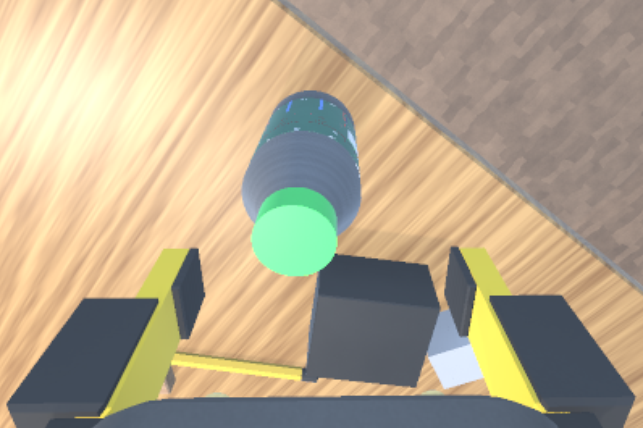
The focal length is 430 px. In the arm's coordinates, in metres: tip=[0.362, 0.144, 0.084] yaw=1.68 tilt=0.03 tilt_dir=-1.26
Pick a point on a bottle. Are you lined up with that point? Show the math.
Bottle: at (302, 183)
Going straight down, the gripper lands at: (327, 225)
Offset right in the image ≈ -0.009 m
Offset up in the image ≈ 0.008 m
Image right, in the arm's axes = (cos(yaw), sin(yaw)) = (cos(1.68), sin(1.68)) = (-0.109, 0.994)
Image up, in the arm's axes = (-sin(yaw), cos(yaw)) = (-0.994, -0.109)
Move = offset right × image right + offset up × image up = -0.009 × (-0.109, 0.994) + 0.008 × (-0.994, -0.109) = (-0.007, -0.010) m
Target = tip + move = (0.362, 0.144) + (-0.007, -0.010) = (0.355, 0.134) m
Distance to move = √((-0.007)² + (-0.010)²) = 0.012 m
Lined up (within 0.02 m)? 0.012 < 0.02, so yes
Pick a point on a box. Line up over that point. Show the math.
Box: at (372, 320)
Going straight down, the gripper lands at: (327, 225)
Offset right in the image ≈ 0.025 m
Offset up in the image ≈ -0.109 m
Image right, in the arm's axes = (cos(yaw), sin(yaw)) = (cos(1.68), sin(1.68)) = (-0.109, 0.994)
Image up, in the arm's axes = (-sin(yaw), cos(yaw)) = (-0.994, -0.109)
Move = offset right × image right + offset up × image up = 0.025 × (-0.109, 0.994) + (-0.109) × (-0.994, -0.109) = (0.106, 0.037) m
Target = tip + move = (0.362, 0.144) + (0.106, 0.037) = (0.468, 0.181) m
Distance to move = √(0.106² + 0.037²) = 0.112 m
Lined up already (within 0.02 m)? 0.112 ≥ 0.02, so no
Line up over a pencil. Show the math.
Pencil: at (241, 367)
Going straight down, the gripper lands at: (327, 225)
Offset right in the image ≈ -0.065 m
Offset up in the image ≈ -0.191 m
Image right, in the arm's axes = (cos(yaw), sin(yaw)) = (cos(1.68), sin(1.68)) = (-0.109, 0.994)
Image up, in the arm's axes = (-sin(yaw), cos(yaw)) = (-0.994, -0.109)
Move = offset right × image right + offset up × image up = -0.065 × (-0.109, 0.994) + (-0.191) × (-0.994, -0.109) = (0.197, -0.044) m
Target = tip + move = (0.362, 0.144) + (0.197, -0.044) = (0.559, 0.100) m
Distance to move = √(0.197² + (-0.044)²) = 0.202 m
Lined up already (within 0.02 m)? 0.202 ≥ 0.02, so no
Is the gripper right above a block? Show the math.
Block: at (451, 354)
Going straight down, the gripper lands at: (327, 225)
Offset right in the image ≈ 0.079 m
Offset up in the image ≈ -0.145 m
Image right, in the arm's axes = (cos(yaw), sin(yaw)) = (cos(1.68), sin(1.68)) = (-0.109, 0.994)
Image up, in the arm's axes = (-sin(yaw), cos(yaw)) = (-0.994, -0.109)
Move = offset right × image right + offset up × image up = 0.079 × (-0.109, 0.994) + (-0.145) × (-0.994, -0.109) = (0.136, 0.094) m
Target = tip + move = (0.362, 0.144) + (0.136, 0.094) = (0.498, 0.238) m
Distance to move = √(0.136² + 0.094²) = 0.165 m
Lined up (within 0.02 m)? 0.165 ≥ 0.02, so no
